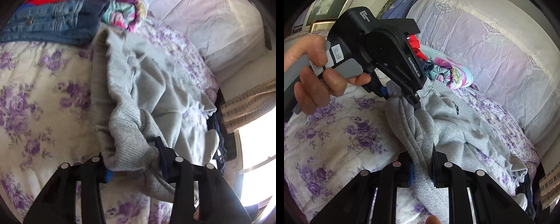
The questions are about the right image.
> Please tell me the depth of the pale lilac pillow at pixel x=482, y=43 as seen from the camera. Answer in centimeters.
57.4 cm
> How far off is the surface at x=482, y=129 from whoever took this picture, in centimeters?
39.6 cm
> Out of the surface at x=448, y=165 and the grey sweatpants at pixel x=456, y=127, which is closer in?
The surface at x=448, y=165
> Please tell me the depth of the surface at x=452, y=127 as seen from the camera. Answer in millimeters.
225 mm
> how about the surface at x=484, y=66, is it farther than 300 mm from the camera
Yes
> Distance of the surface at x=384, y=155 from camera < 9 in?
Yes
